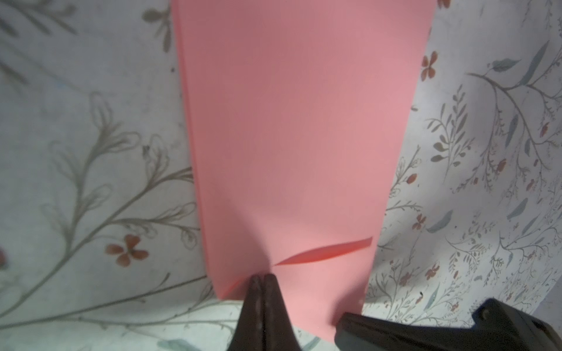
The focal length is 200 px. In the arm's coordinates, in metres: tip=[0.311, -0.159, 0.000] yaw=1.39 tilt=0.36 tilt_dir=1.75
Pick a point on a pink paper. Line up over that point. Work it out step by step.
Pink paper: pixel (299, 73)
Going straight down, the gripper lands at: (260, 281)
Error right in the picture ≈ 0.015 m
Error up in the picture ≈ 0.087 m
Picture right, in the arm's axes = (cos(yaw), sin(yaw)) = (cos(1.39), sin(1.39)) = (0.180, 0.984)
Picture up, in the arm's axes = (-sin(yaw), cos(yaw)) = (-0.984, 0.180)
Move = error right × picture right + error up × picture up = 0.015 × (0.180, 0.984) + 0.087 × (-0.984, 0.180) = (-0.083, 0.030) m
New position = tip + move = (0.311, -0.159) + (-0.083, 0.030) = (0.228, -0.129) m
Length of the move = √((-0.083)² + 0.030²) = 0.088 m
Lined up to begin with (within 0.02 m)? 0.088 ≥ 0.02, so no
